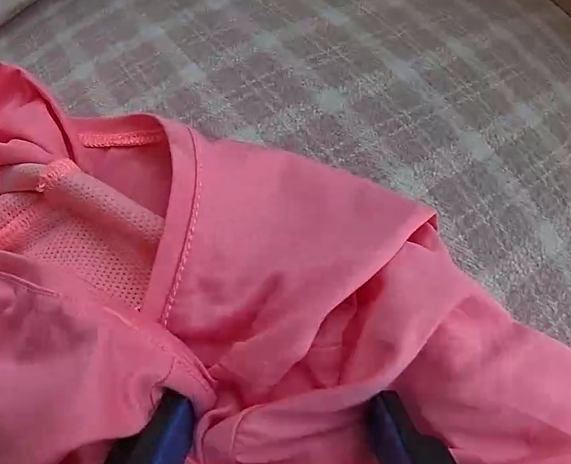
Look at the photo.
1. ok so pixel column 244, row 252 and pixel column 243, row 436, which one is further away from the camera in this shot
pixel column 244, row 252
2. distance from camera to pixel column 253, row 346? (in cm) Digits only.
10.0
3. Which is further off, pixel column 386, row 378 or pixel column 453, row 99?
pixel column 453, row 99
